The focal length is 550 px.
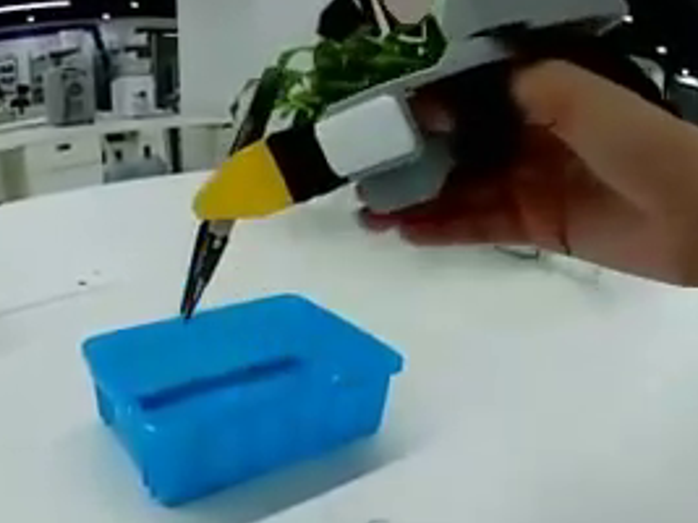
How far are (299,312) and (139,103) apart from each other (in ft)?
9.98

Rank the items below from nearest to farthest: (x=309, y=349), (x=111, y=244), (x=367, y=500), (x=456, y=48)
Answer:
(x=456, y=48) < (x=367, y=500) < (x=309, y=349) < (x=111, y=244)

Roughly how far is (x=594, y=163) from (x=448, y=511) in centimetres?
20.4

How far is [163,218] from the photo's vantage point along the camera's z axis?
79.1 cm

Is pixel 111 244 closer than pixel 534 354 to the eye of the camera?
No

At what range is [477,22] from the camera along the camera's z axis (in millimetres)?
168

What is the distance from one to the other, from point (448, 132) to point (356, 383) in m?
0.17

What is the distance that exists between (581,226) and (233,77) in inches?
116.92

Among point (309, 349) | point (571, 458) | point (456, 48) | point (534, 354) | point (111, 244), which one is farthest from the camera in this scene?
point (111, 244)

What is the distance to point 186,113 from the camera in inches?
126.32

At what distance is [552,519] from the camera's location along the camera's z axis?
287 millimetres

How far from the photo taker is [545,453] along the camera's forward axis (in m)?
0.35

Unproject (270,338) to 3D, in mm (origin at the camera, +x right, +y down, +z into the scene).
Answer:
(-58, 57, 400)

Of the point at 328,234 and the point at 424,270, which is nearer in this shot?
the point at 424,270

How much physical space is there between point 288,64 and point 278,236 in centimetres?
27.7

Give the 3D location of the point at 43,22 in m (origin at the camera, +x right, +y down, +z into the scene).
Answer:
(-2.485, -2.376, 4.167)

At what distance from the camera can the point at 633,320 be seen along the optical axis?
636 mm

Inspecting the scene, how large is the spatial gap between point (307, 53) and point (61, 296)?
507 millimetres

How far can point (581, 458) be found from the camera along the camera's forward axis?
348 mm

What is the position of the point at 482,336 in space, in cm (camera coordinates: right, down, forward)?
(12.7, 6.3, 50.9)

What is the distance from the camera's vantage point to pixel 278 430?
0.28m

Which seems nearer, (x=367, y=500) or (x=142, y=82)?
(x=367, y=500)

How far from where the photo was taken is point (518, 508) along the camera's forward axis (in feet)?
0.96
